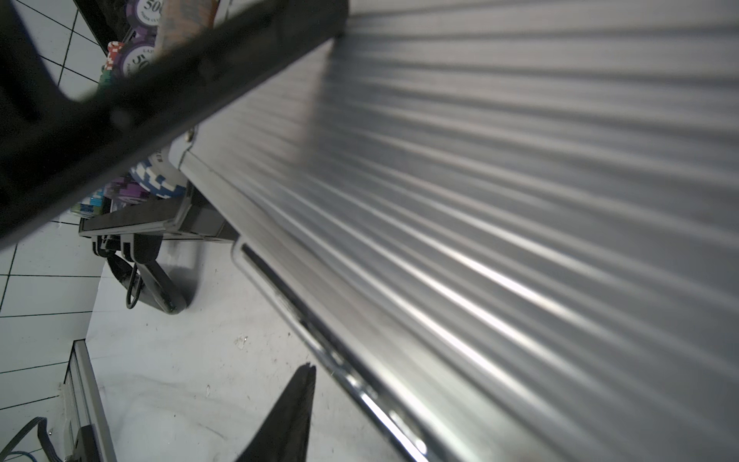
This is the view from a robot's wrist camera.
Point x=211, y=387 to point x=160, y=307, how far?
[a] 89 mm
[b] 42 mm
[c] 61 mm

a

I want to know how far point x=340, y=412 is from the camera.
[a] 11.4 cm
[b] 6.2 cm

a

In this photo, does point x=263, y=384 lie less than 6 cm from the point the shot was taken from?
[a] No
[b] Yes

a

